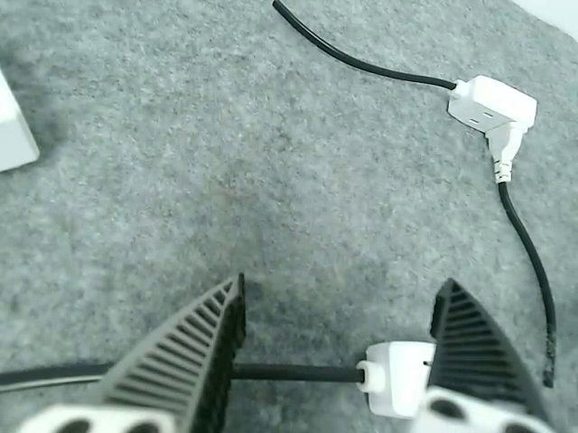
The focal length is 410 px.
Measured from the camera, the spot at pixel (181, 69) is one hundred ninety-seven millimetres away.
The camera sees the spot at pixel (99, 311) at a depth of one hundred forty-three millimetres.
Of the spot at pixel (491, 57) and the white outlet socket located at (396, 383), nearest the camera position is the white outlet socket located at (396, 383).
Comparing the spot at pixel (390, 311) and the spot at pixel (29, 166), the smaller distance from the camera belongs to the spot at pixel (29, 166).
